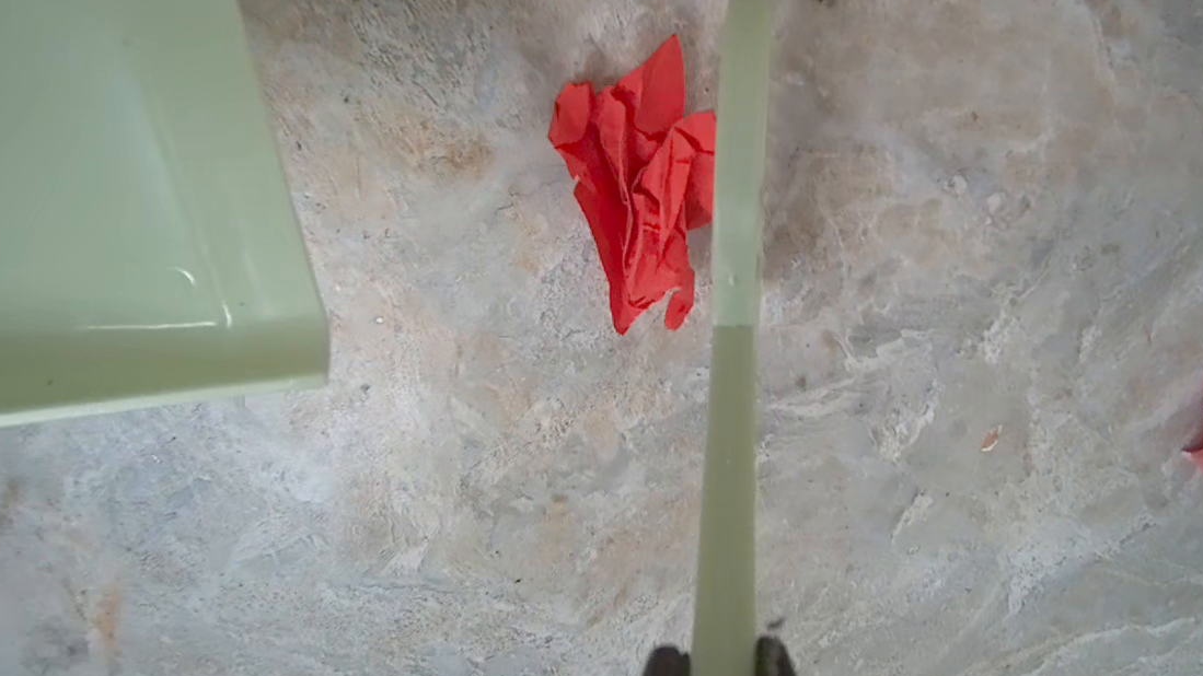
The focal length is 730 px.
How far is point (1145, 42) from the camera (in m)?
0.25
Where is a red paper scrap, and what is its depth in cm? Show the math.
Location: (637, 148)
Edges: (616, 83), (693, 304)
Apparent size = sqrt((693 - 616)^2 + (304 - 83)^2) = 234 px
Physical size ≈ 6.7 cm
Depth = focal length * physical size / apparent size = 730 * 6.7 / 234 = 20.9 cm
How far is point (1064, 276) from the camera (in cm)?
27.4
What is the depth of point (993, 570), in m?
0.32
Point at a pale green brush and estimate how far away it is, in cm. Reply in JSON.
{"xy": [725, 608], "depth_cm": 8.7}
